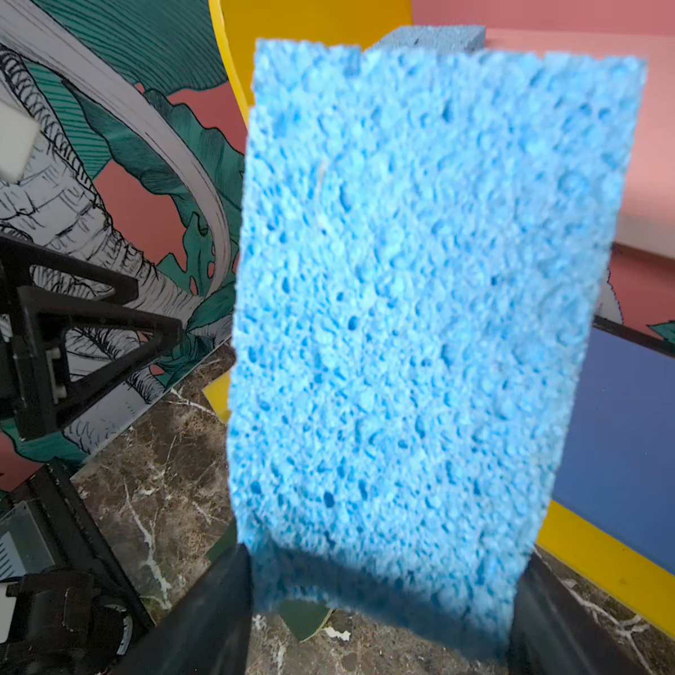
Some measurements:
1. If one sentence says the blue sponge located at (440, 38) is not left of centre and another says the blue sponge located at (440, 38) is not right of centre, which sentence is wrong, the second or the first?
The second
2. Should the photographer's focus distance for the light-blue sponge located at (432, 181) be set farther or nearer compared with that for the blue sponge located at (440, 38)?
Nearer
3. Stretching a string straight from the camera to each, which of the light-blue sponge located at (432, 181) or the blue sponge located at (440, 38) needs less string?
The light-blue sponge
